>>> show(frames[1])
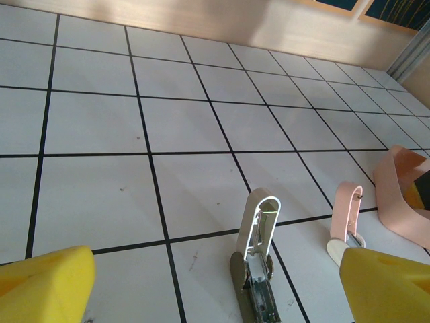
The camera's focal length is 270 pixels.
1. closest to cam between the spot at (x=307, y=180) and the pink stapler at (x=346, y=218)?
The pink stapler at (x=346, y=218).
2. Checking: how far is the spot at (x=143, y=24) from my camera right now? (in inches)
18 in from the camera.
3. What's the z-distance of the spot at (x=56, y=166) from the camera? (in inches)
Roughly 9 in from the viewpoint.
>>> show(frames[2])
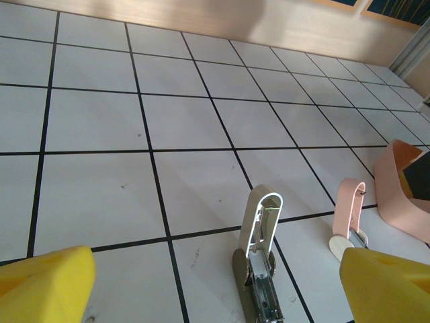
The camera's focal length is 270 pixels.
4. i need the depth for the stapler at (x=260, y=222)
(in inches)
About 8 in.
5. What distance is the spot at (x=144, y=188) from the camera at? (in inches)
About 10 in.
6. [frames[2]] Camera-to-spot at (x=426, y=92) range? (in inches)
Close to 28 in.
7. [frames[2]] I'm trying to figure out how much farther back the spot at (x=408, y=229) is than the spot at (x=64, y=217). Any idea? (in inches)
By about 4 in.
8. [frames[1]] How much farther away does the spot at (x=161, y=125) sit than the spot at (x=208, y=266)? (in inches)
Looks like 4 in.
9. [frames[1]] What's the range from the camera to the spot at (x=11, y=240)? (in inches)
It's 7 in away.
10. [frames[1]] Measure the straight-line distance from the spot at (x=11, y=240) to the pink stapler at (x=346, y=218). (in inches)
Roughly 11 in in a straight line.
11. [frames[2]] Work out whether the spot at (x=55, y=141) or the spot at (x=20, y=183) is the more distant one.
Farther: the spot at (x=55, y=141)
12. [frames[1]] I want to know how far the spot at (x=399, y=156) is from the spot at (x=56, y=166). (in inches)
17 in
